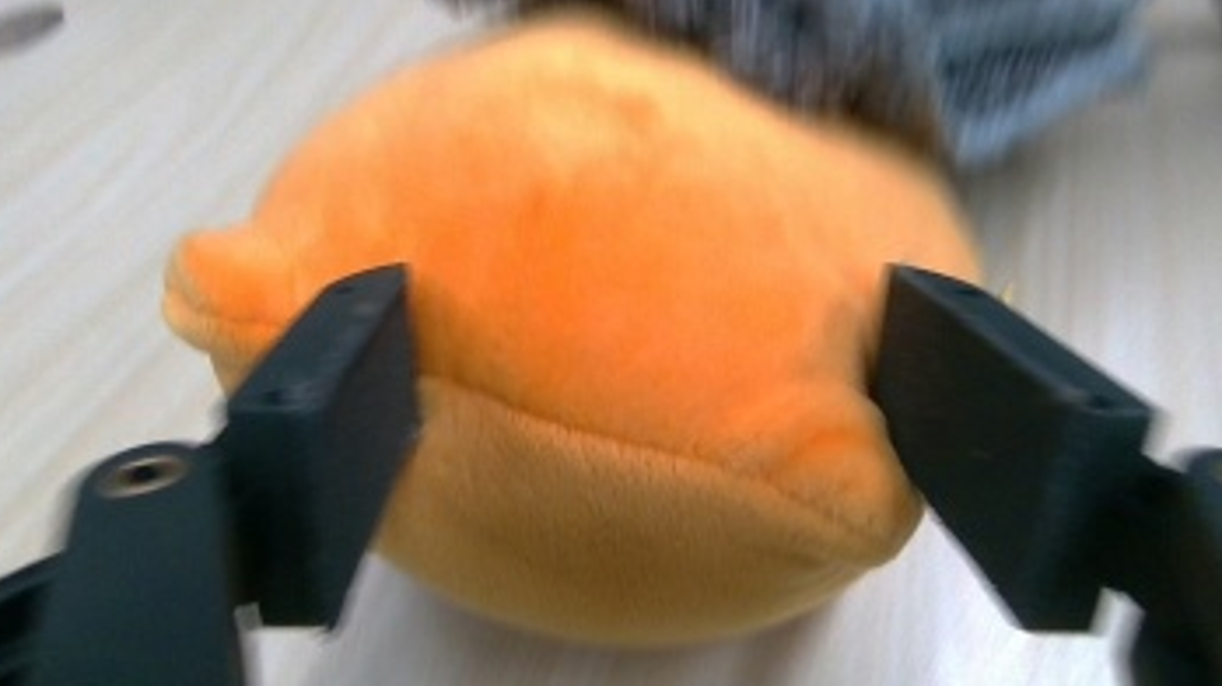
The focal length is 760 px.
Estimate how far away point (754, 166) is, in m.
0.099
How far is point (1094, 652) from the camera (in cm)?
13.3
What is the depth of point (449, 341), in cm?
9.2
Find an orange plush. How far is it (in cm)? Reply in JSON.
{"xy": [646, 232], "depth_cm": 8.9}
